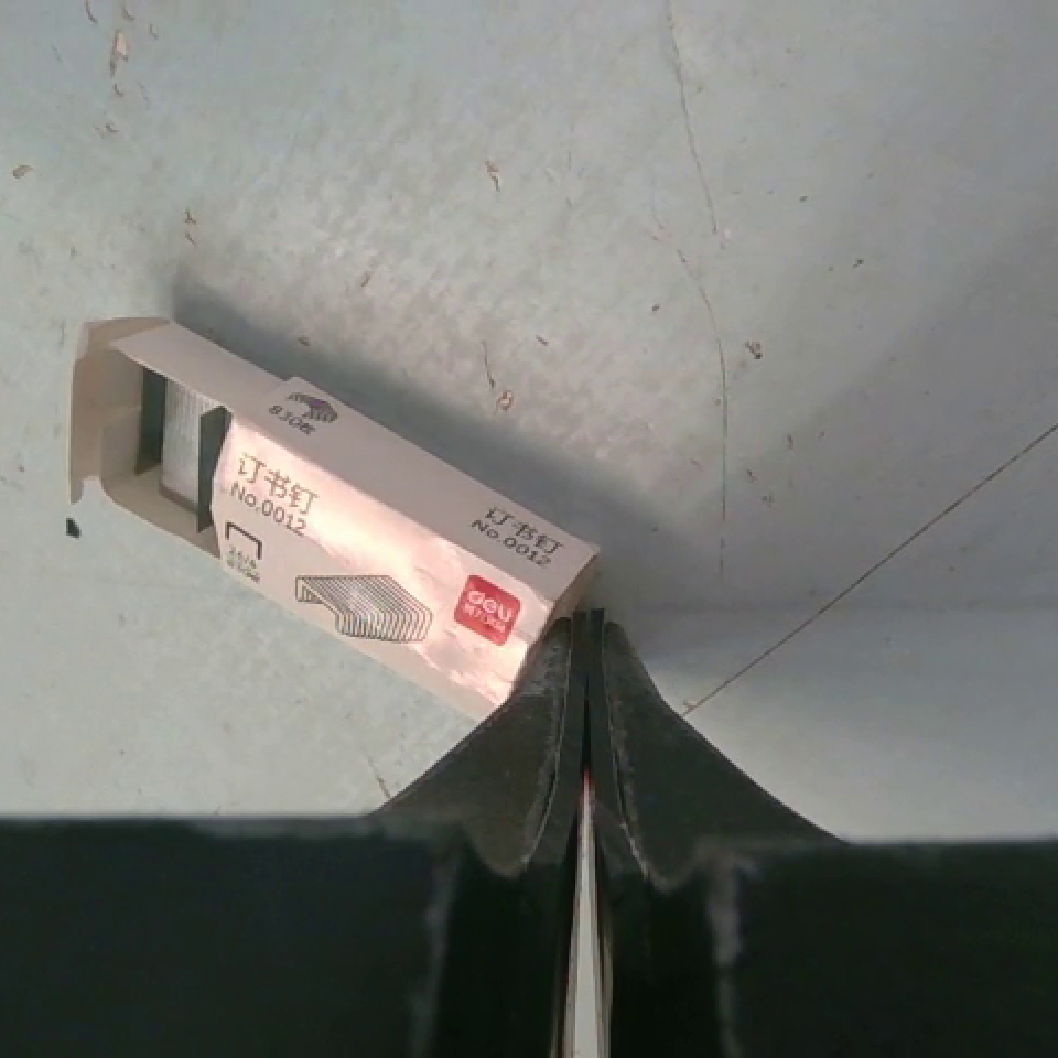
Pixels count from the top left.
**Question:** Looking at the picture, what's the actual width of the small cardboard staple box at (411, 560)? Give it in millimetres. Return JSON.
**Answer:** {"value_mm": 31}

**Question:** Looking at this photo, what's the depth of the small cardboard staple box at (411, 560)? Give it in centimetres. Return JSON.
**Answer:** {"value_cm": 13.3}

